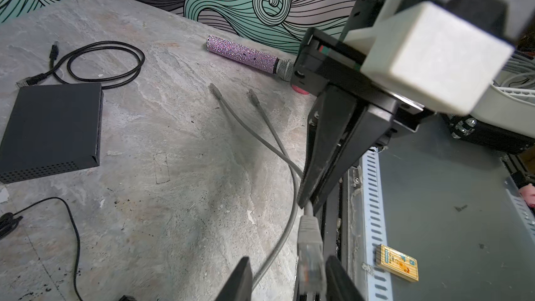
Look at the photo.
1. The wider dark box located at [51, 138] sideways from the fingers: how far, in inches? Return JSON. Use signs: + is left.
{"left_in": 13.2}
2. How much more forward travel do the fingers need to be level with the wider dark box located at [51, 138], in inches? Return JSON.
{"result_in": 8.5}
